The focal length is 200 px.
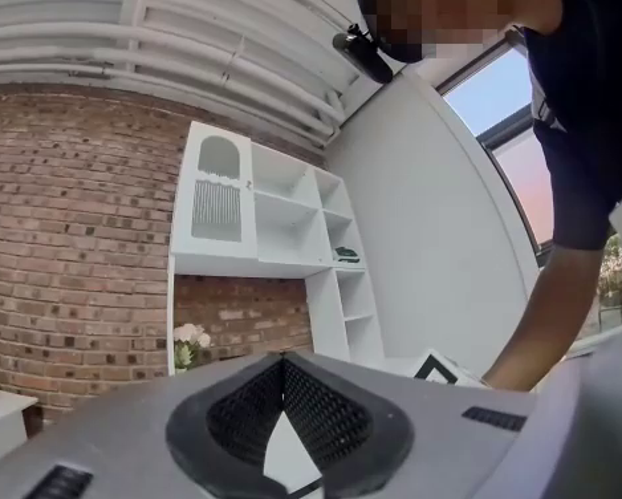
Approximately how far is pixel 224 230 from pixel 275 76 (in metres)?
1.262

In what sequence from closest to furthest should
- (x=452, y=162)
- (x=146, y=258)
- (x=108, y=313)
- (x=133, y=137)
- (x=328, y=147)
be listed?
(x=108, y=313) → (x=146, y=258) → (x=133, y=137) → (x=452, y=162) → (x=328, y=147)

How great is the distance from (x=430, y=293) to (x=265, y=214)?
44.11 inches

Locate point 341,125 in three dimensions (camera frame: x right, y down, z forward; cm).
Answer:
(34.8, -129.7, 191.9)

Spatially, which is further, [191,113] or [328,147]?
[328,147]

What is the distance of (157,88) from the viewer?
0.945 metres

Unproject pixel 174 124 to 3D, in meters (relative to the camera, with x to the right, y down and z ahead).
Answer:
(-0.908, -0.876, 1.042)

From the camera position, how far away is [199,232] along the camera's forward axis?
0.623m

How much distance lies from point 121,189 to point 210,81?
3.173ft

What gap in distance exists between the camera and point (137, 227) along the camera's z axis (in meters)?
0.736

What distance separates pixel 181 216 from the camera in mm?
591

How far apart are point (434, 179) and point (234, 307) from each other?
146.8 centimetres

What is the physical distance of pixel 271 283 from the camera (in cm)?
112.5

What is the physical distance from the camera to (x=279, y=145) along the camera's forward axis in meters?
1.676

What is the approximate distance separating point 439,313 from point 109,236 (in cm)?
183.0

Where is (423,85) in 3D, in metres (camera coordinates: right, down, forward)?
(0.943, -1.292, 1.260)

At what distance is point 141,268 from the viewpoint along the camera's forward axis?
0.700 m

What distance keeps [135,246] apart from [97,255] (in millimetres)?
182

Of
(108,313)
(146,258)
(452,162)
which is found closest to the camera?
(108,313)

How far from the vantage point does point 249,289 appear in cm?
102.5

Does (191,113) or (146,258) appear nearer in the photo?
(146,258)

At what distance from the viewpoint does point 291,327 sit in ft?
3.647

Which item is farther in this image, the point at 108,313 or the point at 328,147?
the point at 328,147
